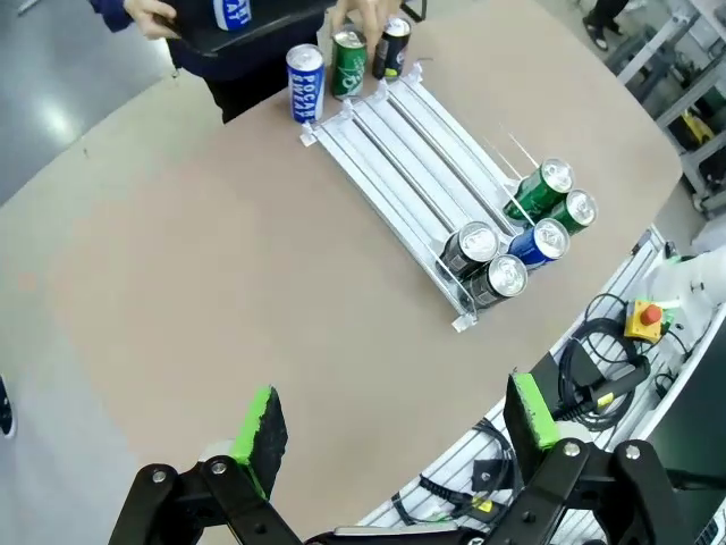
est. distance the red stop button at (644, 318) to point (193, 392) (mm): 822
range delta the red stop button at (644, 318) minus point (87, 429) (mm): -528
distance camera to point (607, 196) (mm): 661
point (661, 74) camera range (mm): 1613
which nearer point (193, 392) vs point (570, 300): point (193, 392)
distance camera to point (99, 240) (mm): 544
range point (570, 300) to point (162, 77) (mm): 1885
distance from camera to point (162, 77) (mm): 1604
